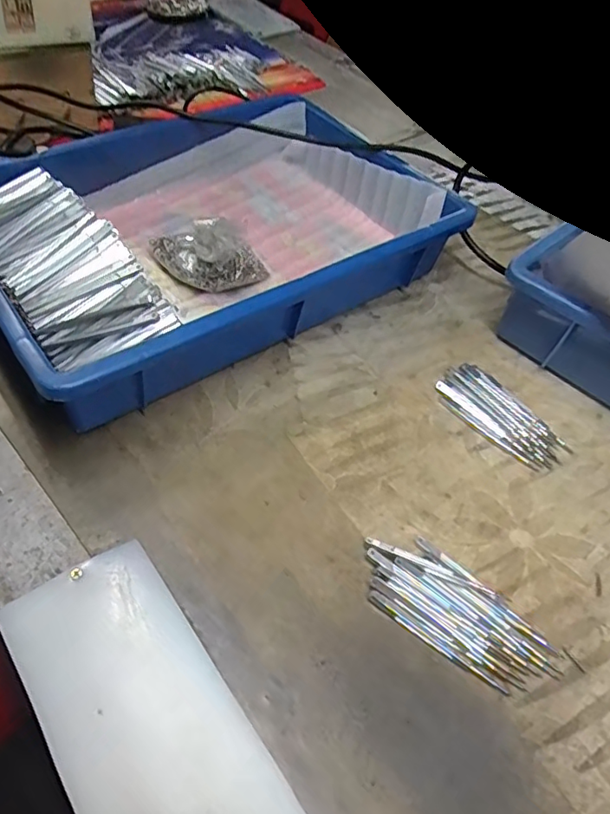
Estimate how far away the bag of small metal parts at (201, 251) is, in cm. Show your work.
Opposite edges: (152, 257), (258, 257)
Actual size ≈ 9.8 cm
Size in the image = 258 − 152 = 106 px
Focal length ≈ 550 px
Depth = focal length × actual size / size in the image = 550 × 9.8 / 106 = 50.8 cm
